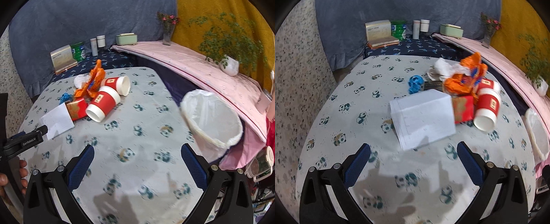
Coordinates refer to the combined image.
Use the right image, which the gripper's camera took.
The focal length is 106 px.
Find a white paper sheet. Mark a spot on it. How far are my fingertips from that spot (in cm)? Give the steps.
Where the fingertips would meet: pixel (412, 139), depth ≈ 13.1 cm
White paper sheet: pixel (422, 118), depth ≈ 18.1 cm
Forward = object depth − fingertip depth = 18.1 − 13.1 = 5.0 cm
Right of the fingertips ≈ 1.7 cm
Down from the fingertips ≈ -2.3 cm
Straight-line distance = √(forward² + right² + down²) = √(5.0² + 1.7² + (-2.3)²) = 5.8 cm
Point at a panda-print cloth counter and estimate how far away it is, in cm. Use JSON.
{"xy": [347, 106], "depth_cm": 23.8}
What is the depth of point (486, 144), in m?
0.182
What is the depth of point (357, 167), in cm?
7.5
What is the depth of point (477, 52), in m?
0.214
